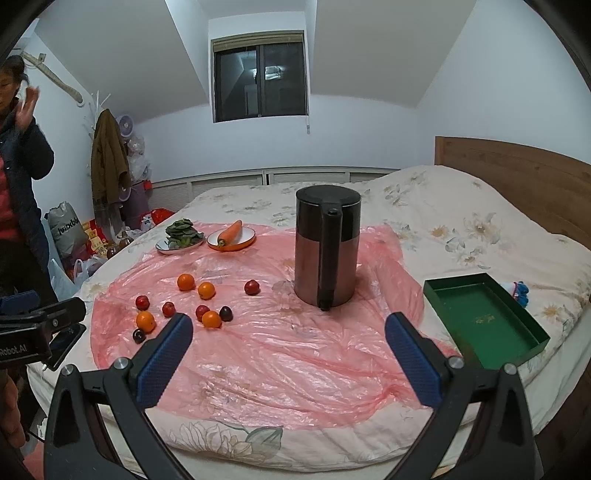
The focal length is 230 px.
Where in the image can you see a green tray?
(480,318)

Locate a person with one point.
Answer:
(18, 166)

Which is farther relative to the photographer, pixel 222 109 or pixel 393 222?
pixel 222 109

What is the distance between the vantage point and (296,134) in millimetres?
2000

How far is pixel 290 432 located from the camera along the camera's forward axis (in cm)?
21.0

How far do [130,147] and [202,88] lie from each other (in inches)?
38.03

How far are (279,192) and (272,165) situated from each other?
798 millimetres

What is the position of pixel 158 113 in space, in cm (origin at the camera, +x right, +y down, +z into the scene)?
(-136.4, -138.8, 177.2)

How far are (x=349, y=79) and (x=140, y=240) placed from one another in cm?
210.6

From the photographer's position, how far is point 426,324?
1.238ft

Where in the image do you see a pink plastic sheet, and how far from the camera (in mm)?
[277, 351], 337 mm

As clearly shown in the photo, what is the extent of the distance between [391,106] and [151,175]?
2665 millimetres

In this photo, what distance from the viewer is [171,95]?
1576 millimetres

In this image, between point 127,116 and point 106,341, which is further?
point 127,116

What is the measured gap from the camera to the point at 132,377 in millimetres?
56

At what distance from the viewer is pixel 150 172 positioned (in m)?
2.06

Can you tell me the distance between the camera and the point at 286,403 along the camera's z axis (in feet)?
0.82

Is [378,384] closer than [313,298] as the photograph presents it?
Yes

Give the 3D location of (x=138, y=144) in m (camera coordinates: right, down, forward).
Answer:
(-1.598, -1.091, 1.830)

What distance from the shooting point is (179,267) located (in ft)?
1.97
